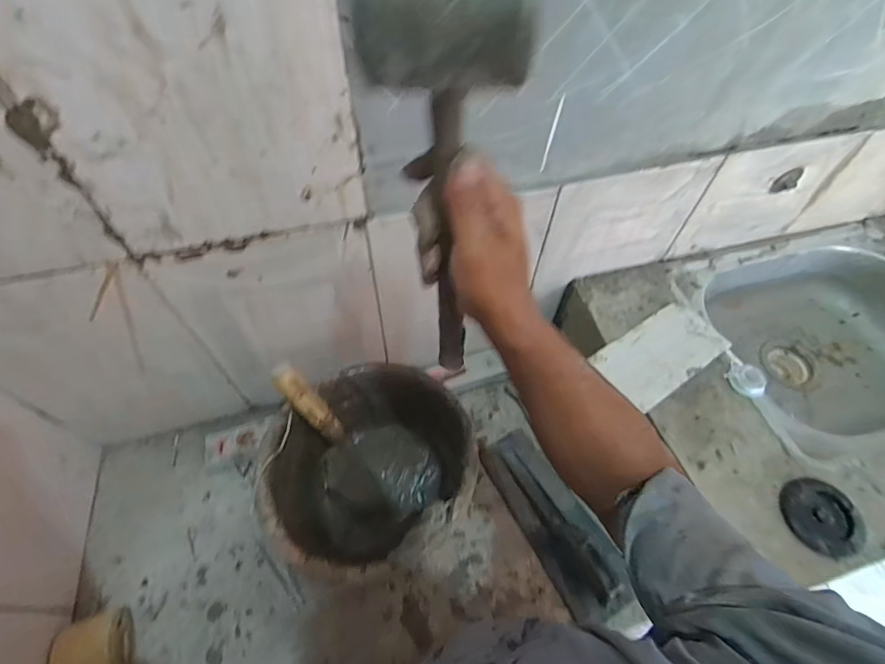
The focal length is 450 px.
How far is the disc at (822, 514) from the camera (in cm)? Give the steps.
Edges: (787, 482), (858, 552)
Actual span ≈ 12.4 cm
Span in pixels = sqrt((858 - 787)^2 + (552 - 482)^2) = 100 px
Distance = focal length * actual span / span in pixels = 450 * 12.4 / 100 = 55.8 cm
